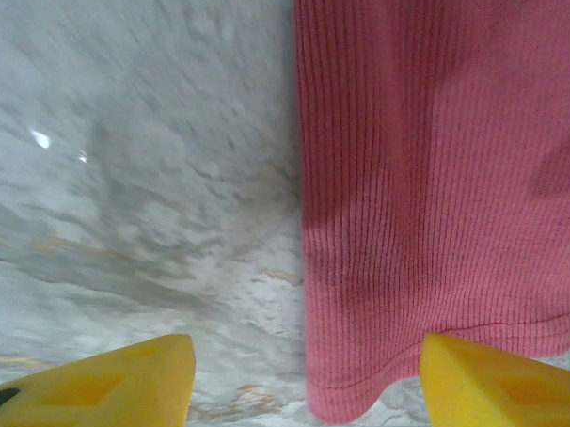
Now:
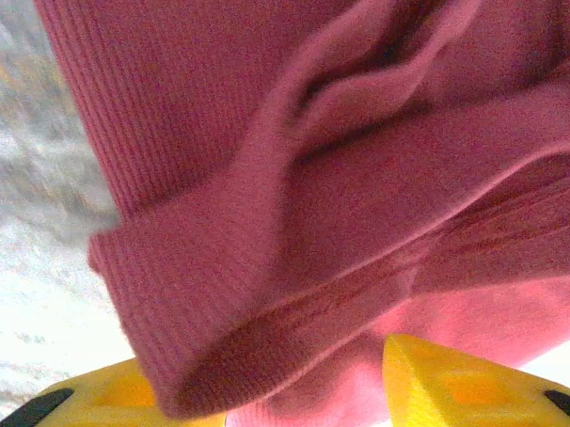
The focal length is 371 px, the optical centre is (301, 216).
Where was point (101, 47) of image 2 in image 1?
moved
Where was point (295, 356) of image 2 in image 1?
moved
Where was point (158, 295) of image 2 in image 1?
moved
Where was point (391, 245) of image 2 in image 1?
moved
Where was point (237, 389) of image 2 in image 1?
moved
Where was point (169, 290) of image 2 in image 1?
moved
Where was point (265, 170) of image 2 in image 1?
moved
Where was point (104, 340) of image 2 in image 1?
out of view
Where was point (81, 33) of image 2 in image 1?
moved
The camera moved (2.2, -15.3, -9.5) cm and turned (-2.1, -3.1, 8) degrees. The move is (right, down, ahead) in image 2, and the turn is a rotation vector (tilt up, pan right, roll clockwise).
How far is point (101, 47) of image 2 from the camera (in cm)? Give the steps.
In image 1: it moved, so can't triangulate
Depth by eye ≈ 7.3 cm
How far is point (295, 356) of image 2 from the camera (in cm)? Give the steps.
In image 1: it moved, so can't triangulate
Depth by eye ≈ 8.2 cm
